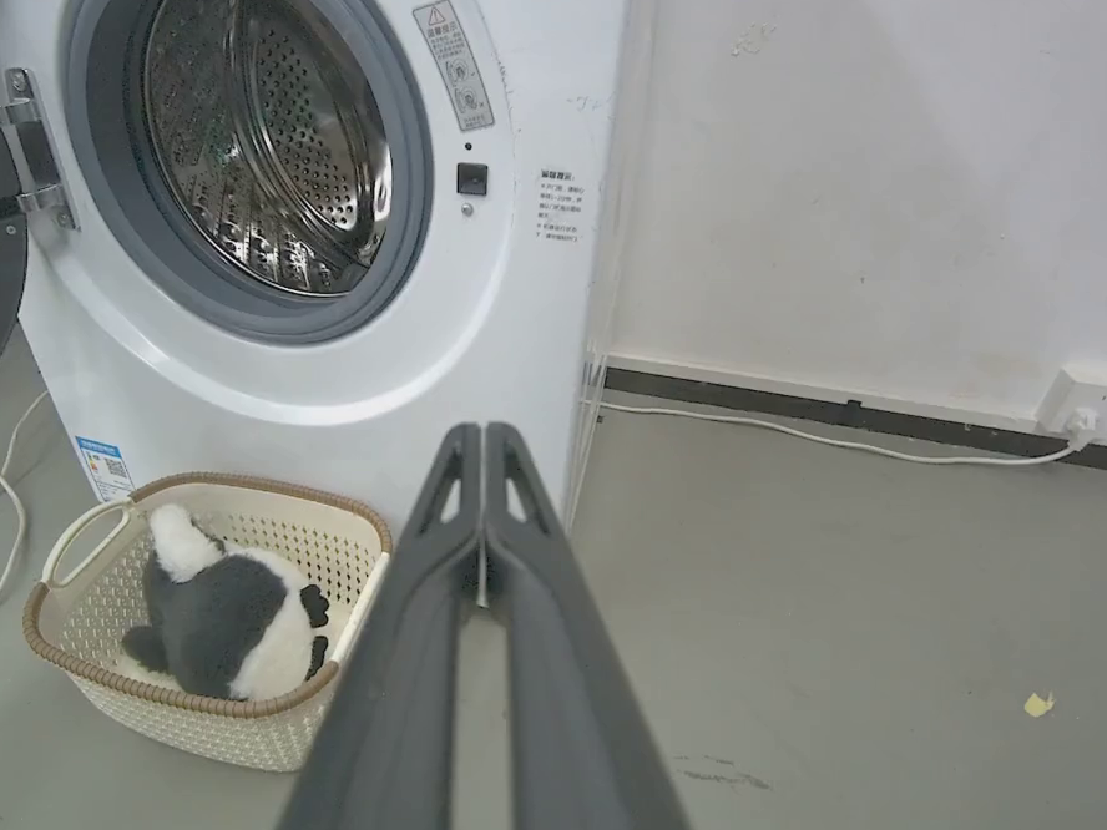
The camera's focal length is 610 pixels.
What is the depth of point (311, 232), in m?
0.866
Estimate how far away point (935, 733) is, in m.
0.579
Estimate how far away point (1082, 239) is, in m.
0.761
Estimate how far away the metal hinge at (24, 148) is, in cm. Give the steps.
Physical span ≈ 11.5 cm
Opposite edges: (4, 79), (44, 212)
Apparent span = sqrt((44 - 4)^2 + (212 - 79)^2) = 139 px
Distance from the camera = focal length * physical span / apparent span = 610 * 11.5 / 139 = 50.5 cm
